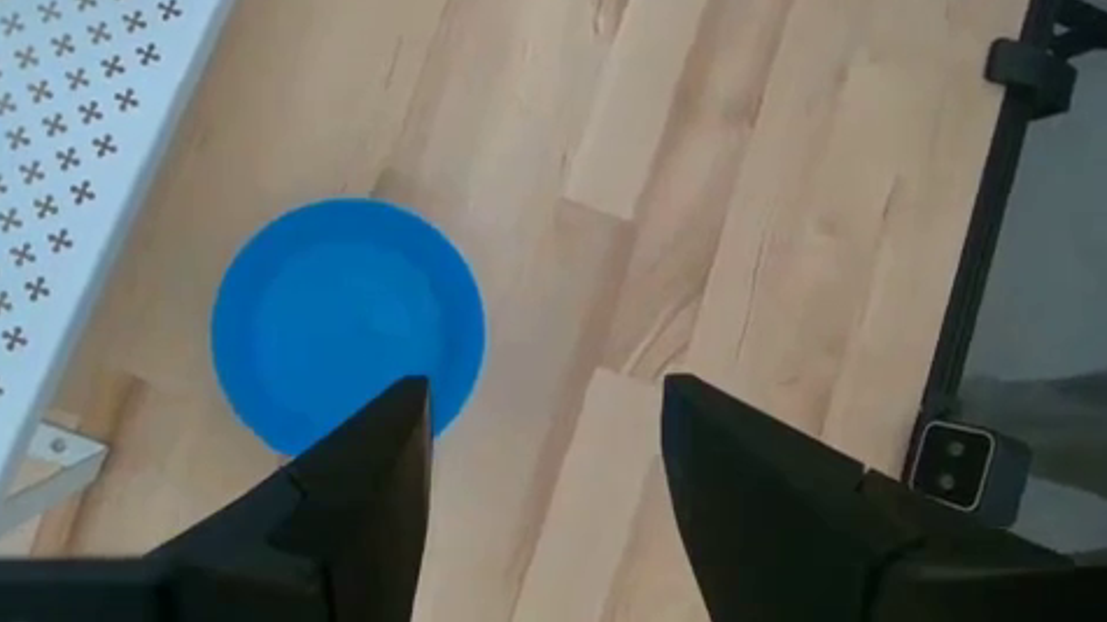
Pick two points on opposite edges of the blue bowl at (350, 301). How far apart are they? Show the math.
True size ≈ 12.0 cm
Edge pixels: (213, 341), (481, 301)
Size in the image = √((481 − 213)² + (341 − 301)²) = 271 px
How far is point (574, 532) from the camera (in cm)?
39.7
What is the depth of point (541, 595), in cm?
39.2
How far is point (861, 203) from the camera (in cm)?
43.9
